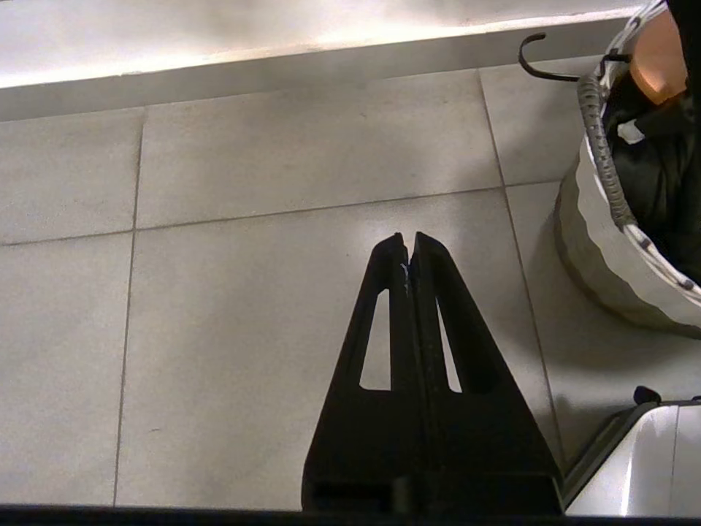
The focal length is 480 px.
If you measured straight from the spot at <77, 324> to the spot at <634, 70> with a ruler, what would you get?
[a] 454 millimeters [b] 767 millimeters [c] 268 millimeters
[b] 767 millimeters
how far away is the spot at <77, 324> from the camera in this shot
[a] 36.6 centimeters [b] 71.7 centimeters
[b] 71.7 centimeters
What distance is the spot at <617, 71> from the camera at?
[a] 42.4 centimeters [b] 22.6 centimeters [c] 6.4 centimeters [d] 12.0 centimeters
[a] 42.4 centimeters
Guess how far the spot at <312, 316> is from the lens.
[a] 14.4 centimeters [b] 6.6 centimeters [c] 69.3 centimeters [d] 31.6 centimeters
[c] 69.3 centimeters
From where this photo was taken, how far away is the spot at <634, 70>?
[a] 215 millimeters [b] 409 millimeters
[b] 409 millimeters
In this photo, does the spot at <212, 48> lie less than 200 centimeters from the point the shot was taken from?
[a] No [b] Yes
[b] Yes
